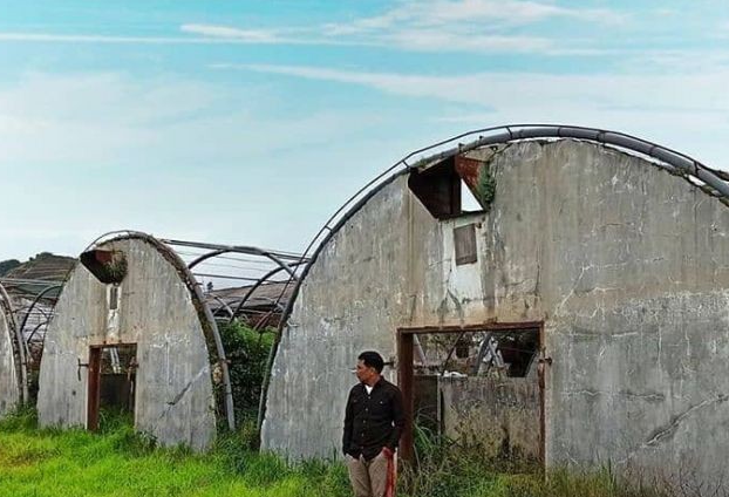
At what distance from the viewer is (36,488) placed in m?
12.4

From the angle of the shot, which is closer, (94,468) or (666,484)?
(666,484)

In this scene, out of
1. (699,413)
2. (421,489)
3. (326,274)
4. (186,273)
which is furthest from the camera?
(186,273)

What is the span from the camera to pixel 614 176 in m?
9.07

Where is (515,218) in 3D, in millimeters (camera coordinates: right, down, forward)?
(1536, -304, 10002)

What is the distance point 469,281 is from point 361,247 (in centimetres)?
198

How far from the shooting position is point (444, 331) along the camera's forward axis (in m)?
10.7

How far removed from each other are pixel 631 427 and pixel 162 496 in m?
5.76

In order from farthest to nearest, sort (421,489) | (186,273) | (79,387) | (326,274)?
(79,387) → (186,273) → (326,274) → (421,489)

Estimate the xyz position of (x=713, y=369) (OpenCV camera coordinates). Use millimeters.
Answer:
(2861, 996, 8070)

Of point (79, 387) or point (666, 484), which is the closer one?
point (666, 484)

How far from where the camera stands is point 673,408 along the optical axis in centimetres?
833

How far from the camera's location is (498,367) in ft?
57.6

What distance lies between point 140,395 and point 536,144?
9.04 meters

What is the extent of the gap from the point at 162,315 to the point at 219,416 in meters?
2.43

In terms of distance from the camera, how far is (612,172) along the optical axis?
9.09 meters

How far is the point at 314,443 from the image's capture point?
1237 cm

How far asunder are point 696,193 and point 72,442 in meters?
11.8

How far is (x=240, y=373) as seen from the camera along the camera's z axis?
48.4 ft

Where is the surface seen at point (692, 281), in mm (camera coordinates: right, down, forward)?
(2769, 283, 8310)

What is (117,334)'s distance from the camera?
673 inches

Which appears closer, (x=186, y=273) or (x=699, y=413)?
(x=699, y=413)

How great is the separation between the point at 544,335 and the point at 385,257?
267 cm
